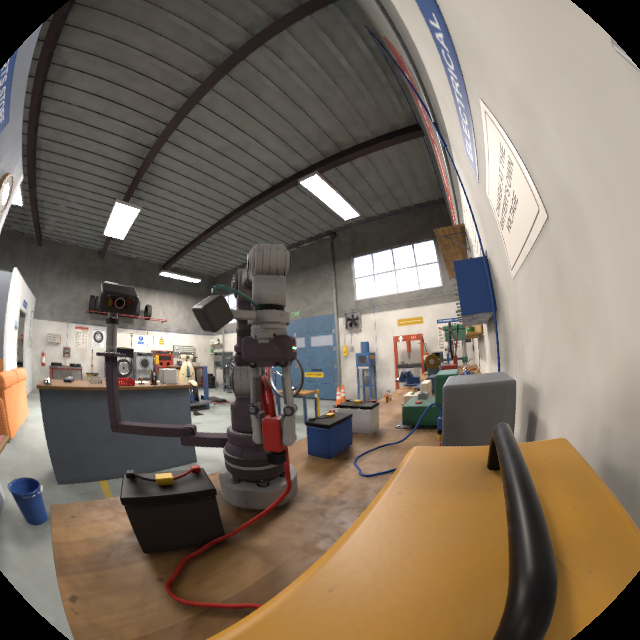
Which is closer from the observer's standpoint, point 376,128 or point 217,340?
point 376,128

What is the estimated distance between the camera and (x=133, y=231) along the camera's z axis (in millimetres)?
5230

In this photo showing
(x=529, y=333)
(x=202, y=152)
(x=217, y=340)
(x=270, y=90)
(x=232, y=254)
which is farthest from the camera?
(x=217, y=340)

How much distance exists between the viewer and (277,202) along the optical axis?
5167 mm

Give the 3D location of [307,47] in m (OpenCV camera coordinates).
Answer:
(-0.152, -3.315, 1.632)

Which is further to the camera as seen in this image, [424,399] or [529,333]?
[424,399]

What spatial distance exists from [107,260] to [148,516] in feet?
30.785

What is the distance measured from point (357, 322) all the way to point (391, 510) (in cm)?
589.4

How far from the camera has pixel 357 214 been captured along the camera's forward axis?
166.01 inches

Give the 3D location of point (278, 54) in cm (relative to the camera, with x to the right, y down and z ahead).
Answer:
(-51.4, -328.8, 170.6)

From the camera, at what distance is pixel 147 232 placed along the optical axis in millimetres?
5527

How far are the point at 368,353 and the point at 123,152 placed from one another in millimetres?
6458

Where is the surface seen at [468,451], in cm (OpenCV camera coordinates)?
(13.4, 11.8, 17.0)

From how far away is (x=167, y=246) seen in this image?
6.524 m

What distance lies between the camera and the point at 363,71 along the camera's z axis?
2.007 meters

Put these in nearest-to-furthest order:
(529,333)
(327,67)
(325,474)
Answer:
(529,333) → (325,474) → (327,67)

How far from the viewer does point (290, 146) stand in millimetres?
3497

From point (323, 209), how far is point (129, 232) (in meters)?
5.615

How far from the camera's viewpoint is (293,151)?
141.76 inches

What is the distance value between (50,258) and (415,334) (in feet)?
35.017

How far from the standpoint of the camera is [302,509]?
0.365 meters

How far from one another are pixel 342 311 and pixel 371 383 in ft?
6.540

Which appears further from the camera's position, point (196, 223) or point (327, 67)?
point (196, 223)
